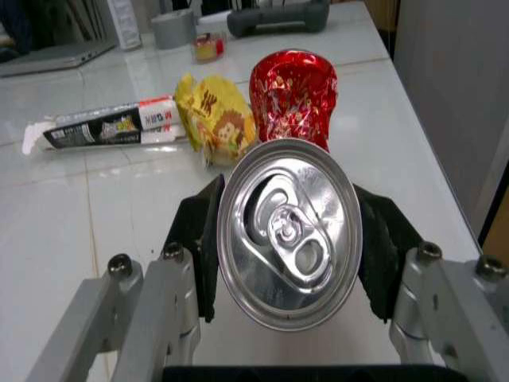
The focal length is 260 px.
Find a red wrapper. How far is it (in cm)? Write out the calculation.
Pixel: (293, 91)
Edges: (249, 90), (336, 104)
Size in pixels = √((336 − 249)² + (104 − 90)²) = 88 px
True size ≈ 4.7 cm
Distance = focal length × true size ÷ size in pixels = 260 × 4.7 ÷ 88 = 13.9 cm
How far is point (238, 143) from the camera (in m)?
0.213
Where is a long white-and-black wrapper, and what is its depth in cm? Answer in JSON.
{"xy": [104, 130], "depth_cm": 26.8}
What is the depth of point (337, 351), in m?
0.113
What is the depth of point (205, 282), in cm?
8.8
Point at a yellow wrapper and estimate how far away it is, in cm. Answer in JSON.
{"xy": [215, 119], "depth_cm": 23.0}
